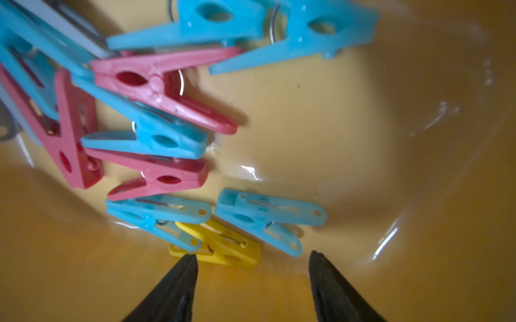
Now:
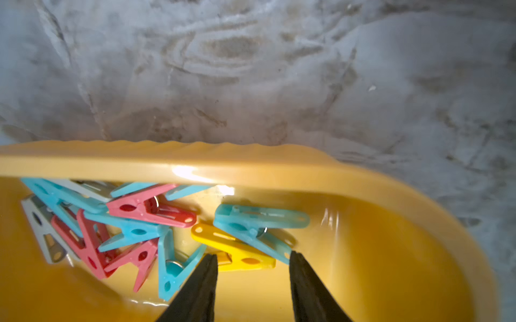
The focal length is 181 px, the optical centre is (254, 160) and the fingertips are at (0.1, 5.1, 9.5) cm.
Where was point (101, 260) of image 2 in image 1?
[82, 162]
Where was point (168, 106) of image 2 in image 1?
out of view
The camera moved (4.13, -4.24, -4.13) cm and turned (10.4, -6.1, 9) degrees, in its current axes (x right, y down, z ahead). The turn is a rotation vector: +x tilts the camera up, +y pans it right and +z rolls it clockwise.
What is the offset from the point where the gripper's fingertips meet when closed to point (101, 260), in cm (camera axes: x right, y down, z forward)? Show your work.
In image 1: (82, 162)
Lens distortion: small, but non-square pixels can throw off triangulation
Depth by eye: about 13.3 cm
Right of the camera: about -11.2 cm
Down from the camera: about 6.9 cm
Offset = (right, down, depth) - fingertips = (-11.2, 6.9, 13.3) - (0.1, 5.1, 9.5) = (-11.3, 1.8, 3.8) cm
Between the fingers? no
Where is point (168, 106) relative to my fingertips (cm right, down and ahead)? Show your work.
In image 1: out of view, so can't triangulate
Depth by eye: about 10.6 cm
Right of the camera: about -5.0 cm
Down from the camera: about -2.9 cm
Offset = (right, down, depth) - fingertips = (-5.0, -2.9, 10.6) - (0.1, 5.1, 9.5) = (-5.1, -8.0, 1.1) cm
Between the fingers? no
